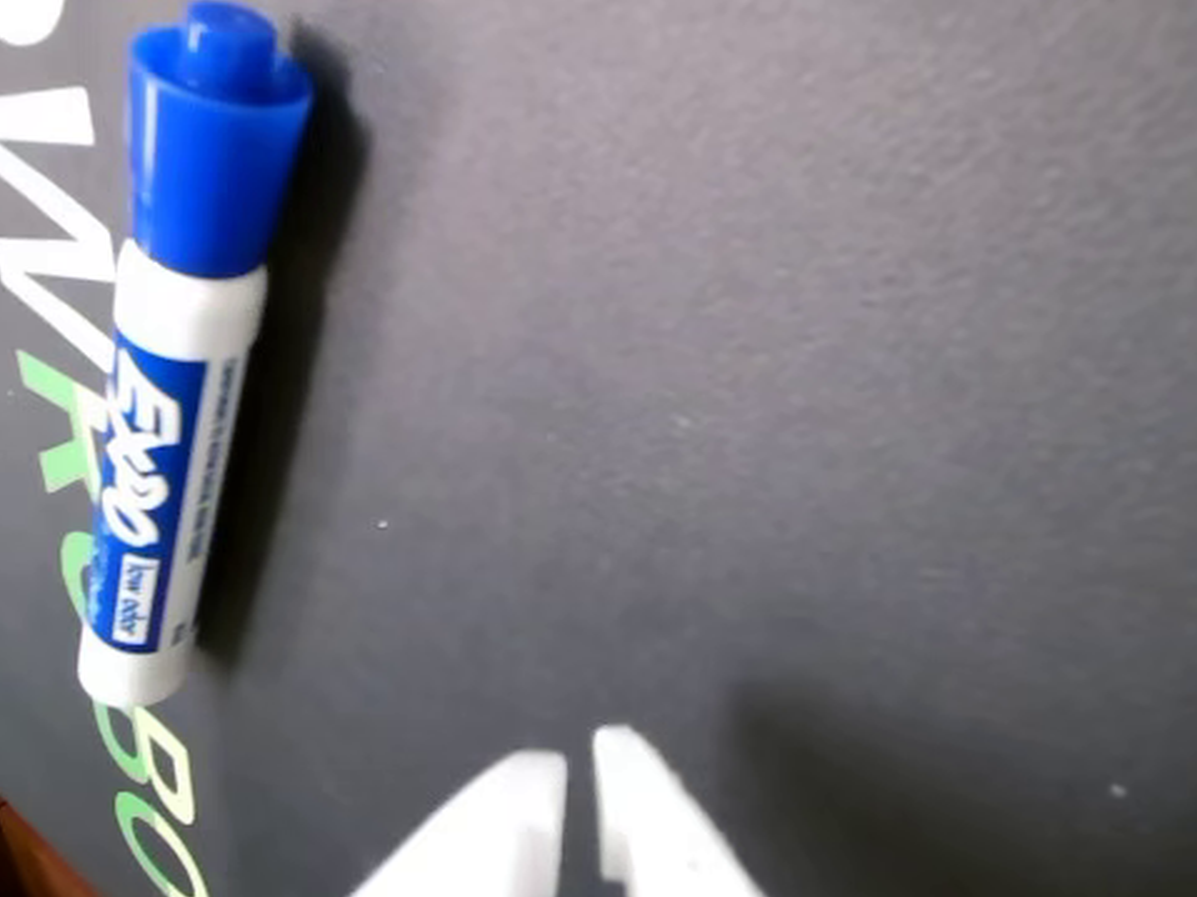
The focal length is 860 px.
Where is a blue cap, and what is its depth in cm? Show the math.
Position in the image: (216, 116)
Edge pixels: (219, 1), (219, 276)
Span in pixels = 276 - 1 = 275 px
Real span ~ 3.0 cm
Depth = focal length * real span / span in pixels = 860 * 3.0 / 275 = 9.4 cm
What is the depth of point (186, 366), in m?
0.108
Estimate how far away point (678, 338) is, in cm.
8.4
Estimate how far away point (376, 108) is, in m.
0.095
